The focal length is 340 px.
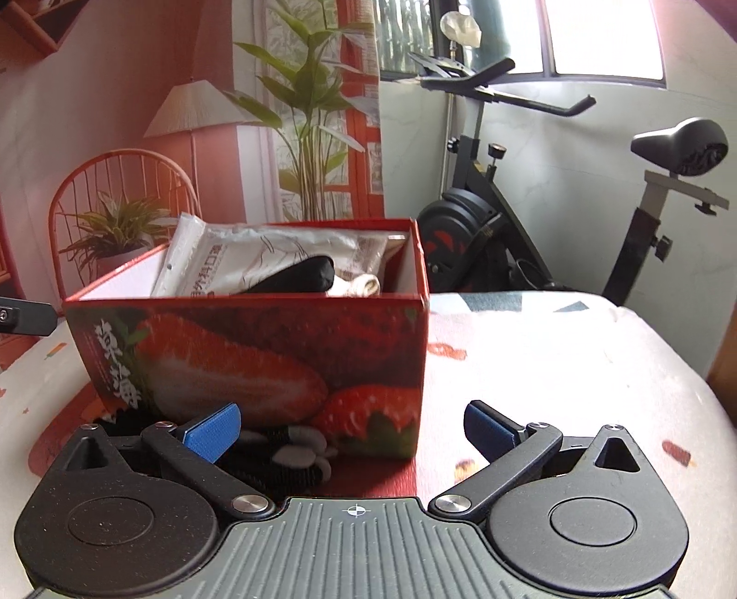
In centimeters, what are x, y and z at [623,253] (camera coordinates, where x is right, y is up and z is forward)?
(58.4, 14.7, 55.8)

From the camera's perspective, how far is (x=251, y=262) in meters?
0.37

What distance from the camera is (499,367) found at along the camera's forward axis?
1.080 feet

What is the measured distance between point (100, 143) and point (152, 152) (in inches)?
5.60

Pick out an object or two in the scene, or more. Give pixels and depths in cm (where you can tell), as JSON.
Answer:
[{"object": "rolled pale cloth", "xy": [359, 286]}, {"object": "exercise bike", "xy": [484, 221], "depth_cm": 92.1}]

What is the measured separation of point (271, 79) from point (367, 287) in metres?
0.71

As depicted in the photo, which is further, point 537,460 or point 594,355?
point 594,355

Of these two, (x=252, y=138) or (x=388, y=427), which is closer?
(x=388, y=427)

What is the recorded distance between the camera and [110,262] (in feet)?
2.24

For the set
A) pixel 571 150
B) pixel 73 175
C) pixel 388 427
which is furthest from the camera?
pixel 571 150

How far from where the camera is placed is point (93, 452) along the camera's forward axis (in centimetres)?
7.0

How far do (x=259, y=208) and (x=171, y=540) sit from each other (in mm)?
848

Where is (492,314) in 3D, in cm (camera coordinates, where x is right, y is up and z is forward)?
(18.6, 1.1, 43.0)

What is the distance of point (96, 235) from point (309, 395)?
2.517 ft

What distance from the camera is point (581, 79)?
2.389ft

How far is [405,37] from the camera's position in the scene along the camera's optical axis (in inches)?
48.01

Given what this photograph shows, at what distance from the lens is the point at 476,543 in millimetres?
46

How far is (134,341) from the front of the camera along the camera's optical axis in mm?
224
